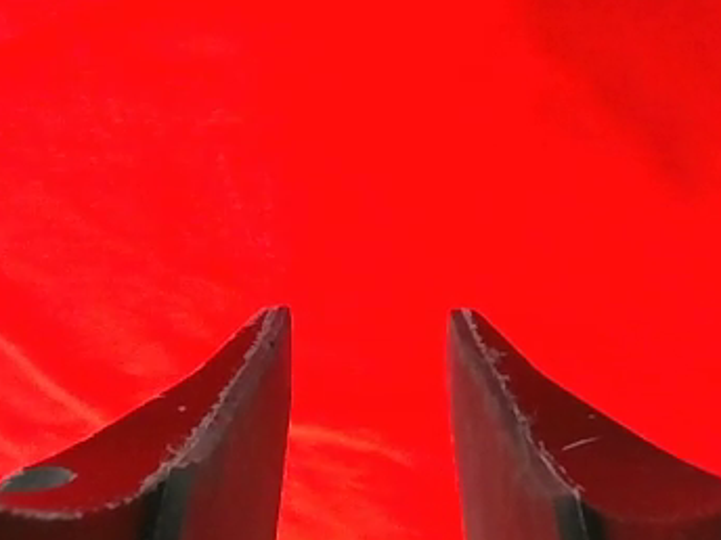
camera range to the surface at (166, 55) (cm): 23.9
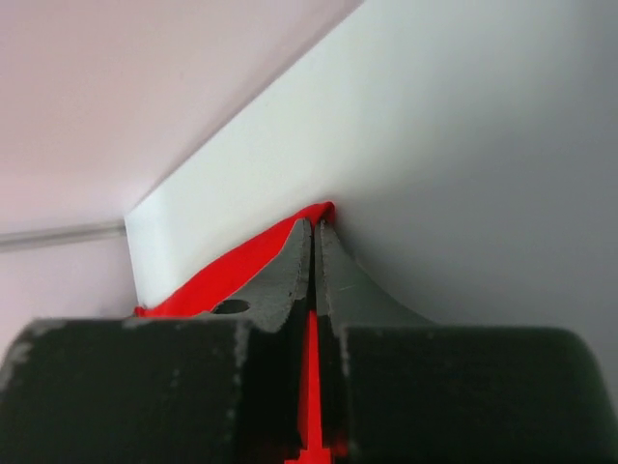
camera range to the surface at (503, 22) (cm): 11.5
